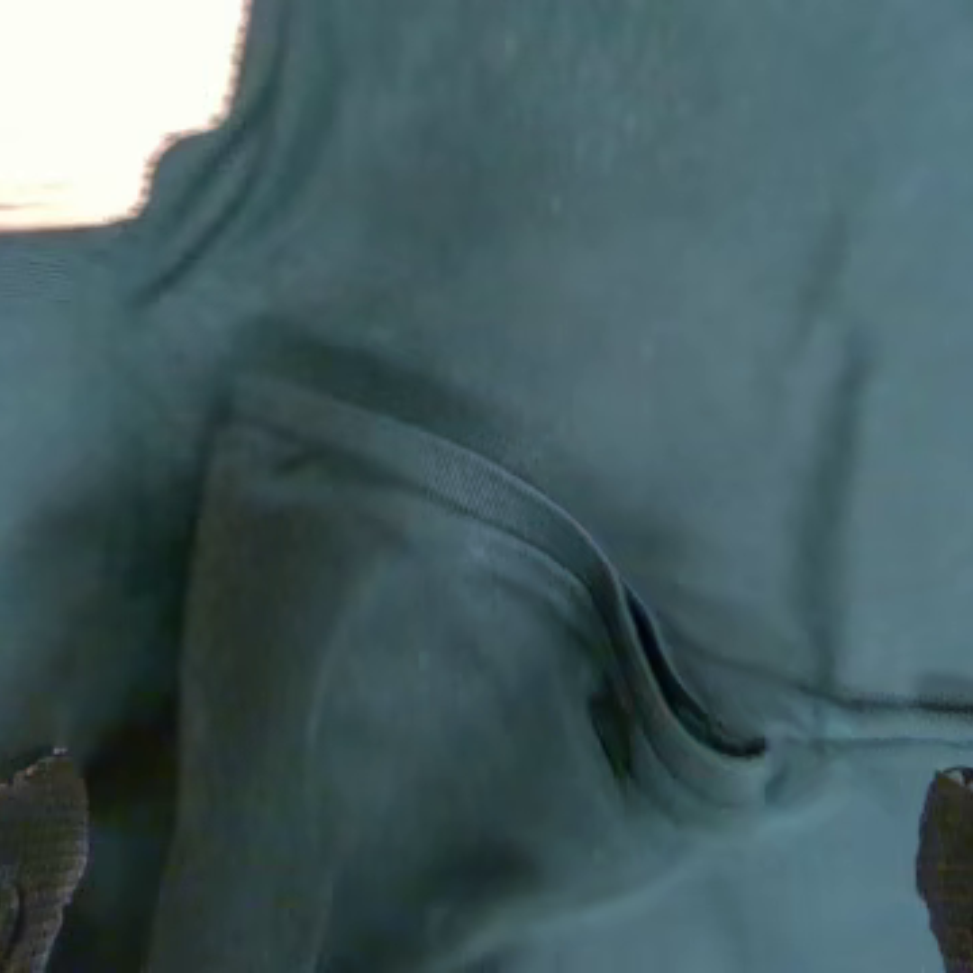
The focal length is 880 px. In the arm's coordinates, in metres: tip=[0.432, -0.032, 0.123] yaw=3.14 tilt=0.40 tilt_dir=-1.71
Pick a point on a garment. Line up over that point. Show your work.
Garment: pixel (671, 441)
Going straight down, the gripper lands at: (473, 593)
Error right in the image ≈ 0.050 m
Error up in the image ≈ 0.038 m
Image right, in the arm's axes = (cos(yaw), sin(yaw)) = (cos(3.14), sin(3.14)) = (-1.000, 0.002)
Image up, in the arm's axes = (-sin(yaw), cos(yaw)) = (-0.002, -1.000)
Move = error right × image right + error up × image up = 0.050 × (-1.000, 0.002) + 0.038 × (-0.002, -1.000) = (-0.050, -0.038) m
Goal = tip + move = (0.432, -0.032) + (-0.050, -0.038) = (0.382, -0.070) m
Length of the move = √((-0.050)² + (-0.038)²) = 0.063 m
Lined up before the move (within 0.02 m)? 0.063 ≥ 0.02, so no
